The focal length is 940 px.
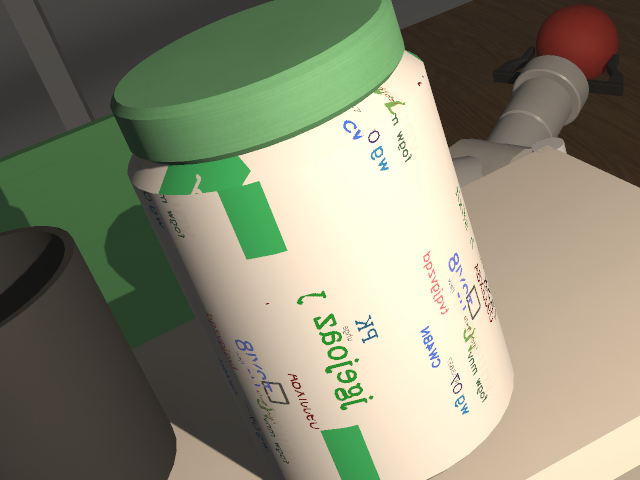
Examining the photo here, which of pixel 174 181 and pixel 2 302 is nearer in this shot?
pixel 174 181

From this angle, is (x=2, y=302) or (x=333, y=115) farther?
(x=2, y=302)

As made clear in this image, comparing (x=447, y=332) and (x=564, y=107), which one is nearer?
(x=447, y=332)

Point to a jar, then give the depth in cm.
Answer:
(320, 237), 21.6 cm

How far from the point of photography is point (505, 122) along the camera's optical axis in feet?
2.866

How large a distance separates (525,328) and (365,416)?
0.086 metres

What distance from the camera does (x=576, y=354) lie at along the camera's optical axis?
285 mm

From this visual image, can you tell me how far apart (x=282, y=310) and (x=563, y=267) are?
0.453ft

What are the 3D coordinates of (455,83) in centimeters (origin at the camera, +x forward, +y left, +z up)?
(406.5, -58.9, 68.0)

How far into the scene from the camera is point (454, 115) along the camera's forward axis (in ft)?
12.359

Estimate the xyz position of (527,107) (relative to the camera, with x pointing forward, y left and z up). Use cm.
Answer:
(87.9, -19.5, 12.5)

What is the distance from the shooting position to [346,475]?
251mm

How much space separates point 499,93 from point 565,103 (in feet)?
9.801

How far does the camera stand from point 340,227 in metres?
0.216

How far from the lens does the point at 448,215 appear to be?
0.776 feet

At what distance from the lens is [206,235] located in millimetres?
220

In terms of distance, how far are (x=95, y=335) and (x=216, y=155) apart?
9.1cm

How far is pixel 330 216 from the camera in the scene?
21.4 centimetres
